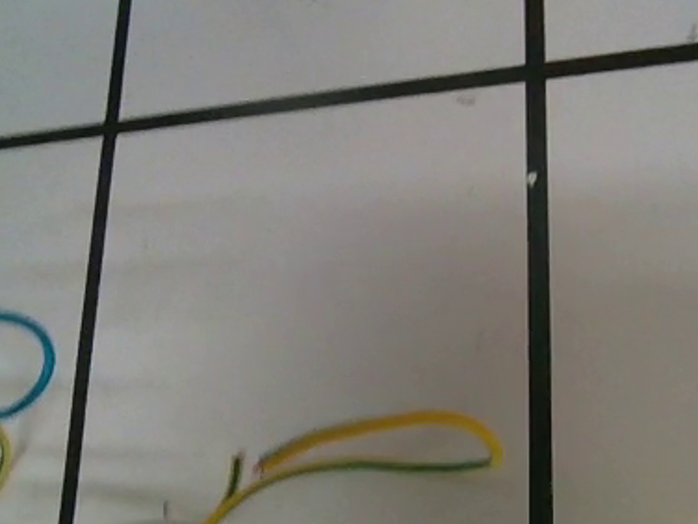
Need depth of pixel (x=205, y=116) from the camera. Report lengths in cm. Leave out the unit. 17.0
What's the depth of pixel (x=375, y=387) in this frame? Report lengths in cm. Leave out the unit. 13.9
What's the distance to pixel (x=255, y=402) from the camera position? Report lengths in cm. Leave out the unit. 14.7
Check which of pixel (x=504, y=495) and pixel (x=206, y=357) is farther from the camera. pixel (x=206, y=357)
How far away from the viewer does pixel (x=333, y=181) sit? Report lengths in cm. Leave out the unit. 15.4
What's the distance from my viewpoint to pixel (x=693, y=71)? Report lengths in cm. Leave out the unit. 13.4
